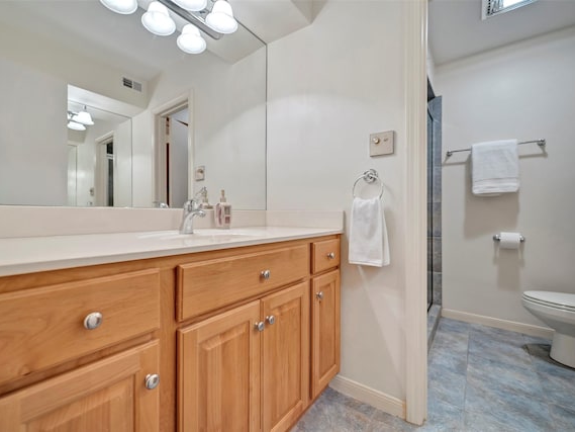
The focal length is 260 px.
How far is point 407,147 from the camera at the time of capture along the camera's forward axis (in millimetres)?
1200

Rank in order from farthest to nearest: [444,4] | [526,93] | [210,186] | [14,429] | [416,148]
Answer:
[526,93] → [444,4] → [210,186] → [416,148] → [14,429]

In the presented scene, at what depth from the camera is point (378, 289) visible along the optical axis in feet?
4.27

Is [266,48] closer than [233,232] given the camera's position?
No

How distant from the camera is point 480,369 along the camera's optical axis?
1.63 meters

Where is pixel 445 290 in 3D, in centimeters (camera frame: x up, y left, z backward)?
(-68, -142, -246)

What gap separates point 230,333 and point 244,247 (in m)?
0.25

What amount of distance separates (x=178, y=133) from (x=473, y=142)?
237cm

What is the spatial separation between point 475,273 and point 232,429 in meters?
2.35

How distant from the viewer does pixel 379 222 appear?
48.0 inches

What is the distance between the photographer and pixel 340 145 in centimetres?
140

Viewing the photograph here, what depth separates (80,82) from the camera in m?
0.94

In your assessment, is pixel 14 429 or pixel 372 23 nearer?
pixel 14 429

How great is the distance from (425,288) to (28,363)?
1329mm

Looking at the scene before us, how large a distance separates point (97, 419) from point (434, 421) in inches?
53.9

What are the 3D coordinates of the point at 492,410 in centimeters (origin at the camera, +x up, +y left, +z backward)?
(-92, -97, -130)

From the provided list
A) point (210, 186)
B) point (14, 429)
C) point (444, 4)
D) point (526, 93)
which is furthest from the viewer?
point (526, 93)

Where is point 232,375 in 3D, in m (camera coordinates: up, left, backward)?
(-0.47, 0.16, -0.76)

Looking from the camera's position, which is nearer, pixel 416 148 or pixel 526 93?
pixel 416 148

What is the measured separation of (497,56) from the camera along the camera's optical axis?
223 centimetres

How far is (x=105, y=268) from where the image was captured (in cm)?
49

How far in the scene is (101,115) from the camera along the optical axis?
39.7 inches

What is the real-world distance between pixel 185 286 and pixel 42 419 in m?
0.32
